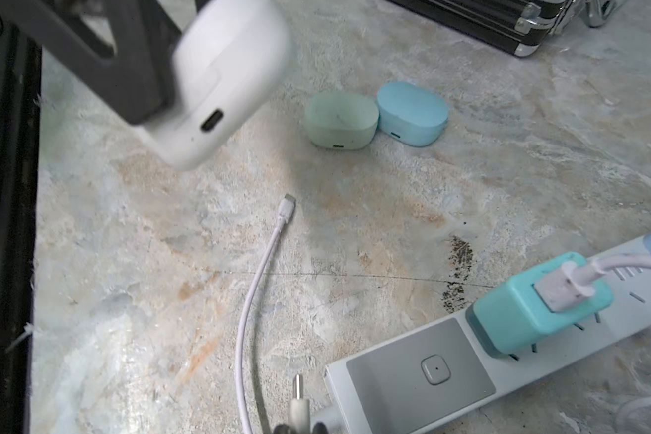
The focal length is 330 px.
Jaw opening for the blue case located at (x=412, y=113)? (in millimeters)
56 millimeters

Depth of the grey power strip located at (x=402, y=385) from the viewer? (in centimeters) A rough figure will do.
17 centimeters

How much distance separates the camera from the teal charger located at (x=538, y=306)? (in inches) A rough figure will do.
5 inches

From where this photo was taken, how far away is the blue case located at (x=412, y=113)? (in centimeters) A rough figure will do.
27 centimeters

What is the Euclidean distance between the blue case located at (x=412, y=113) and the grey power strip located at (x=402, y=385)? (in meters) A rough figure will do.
0.20 meters

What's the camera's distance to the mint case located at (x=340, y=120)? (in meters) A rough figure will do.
0.26 meters

